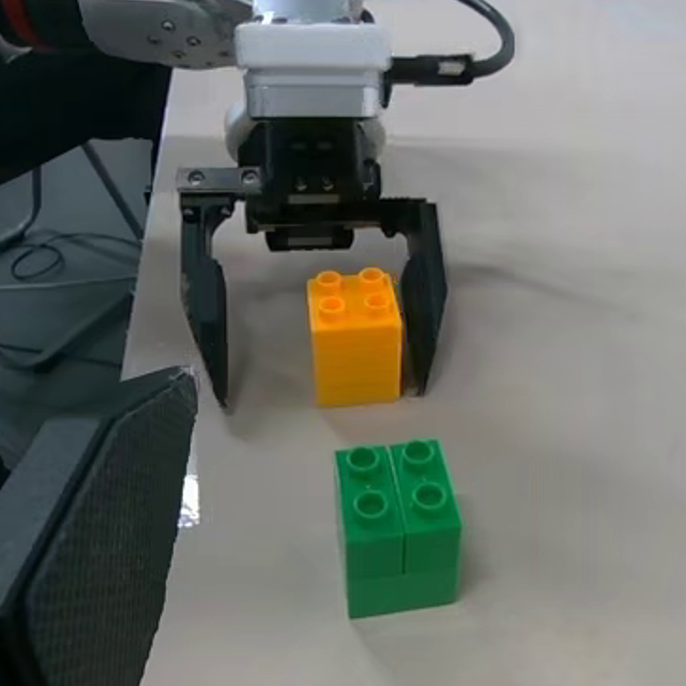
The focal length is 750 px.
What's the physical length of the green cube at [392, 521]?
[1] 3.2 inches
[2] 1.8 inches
[2]
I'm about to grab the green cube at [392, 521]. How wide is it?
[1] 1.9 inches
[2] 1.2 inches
[2]
